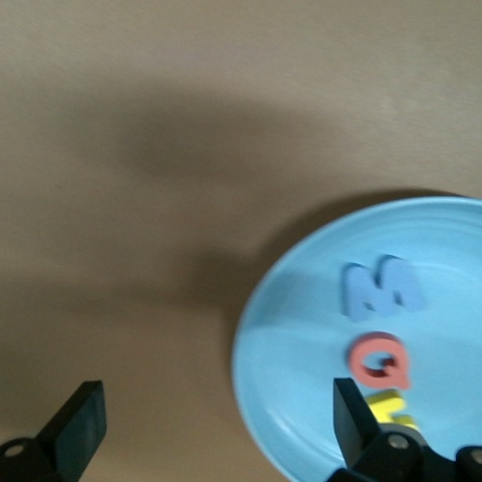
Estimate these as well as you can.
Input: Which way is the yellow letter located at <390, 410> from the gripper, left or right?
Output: It's right for the yellow letter located at <390, 410>.
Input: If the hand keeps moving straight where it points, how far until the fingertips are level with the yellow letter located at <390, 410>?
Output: The yellow letter located at <390, 410> is 2.2 inches ahead.
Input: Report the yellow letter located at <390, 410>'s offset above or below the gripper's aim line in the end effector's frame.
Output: Around 1.8 inches down, I think.
